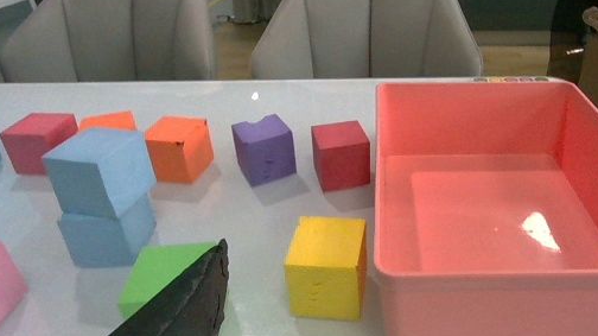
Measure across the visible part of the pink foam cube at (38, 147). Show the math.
Real span ≈ 8.1 cm
Opposite edges: (38, 113), (38, 173)
Apparent span = 173 − 113 = 60 px
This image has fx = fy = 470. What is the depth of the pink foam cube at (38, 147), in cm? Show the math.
Distance from the camera = focal length × real span / apparent span = 470 × 8.1 / 60 = 63.5 cm
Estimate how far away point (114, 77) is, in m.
1.078
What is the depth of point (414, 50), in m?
1.047
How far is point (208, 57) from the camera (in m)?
1.005
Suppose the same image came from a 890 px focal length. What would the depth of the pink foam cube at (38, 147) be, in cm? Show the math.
Distance from the camera = focal length × real span / apparent span = 890 × 8.1 / 60 = 120.2 cm
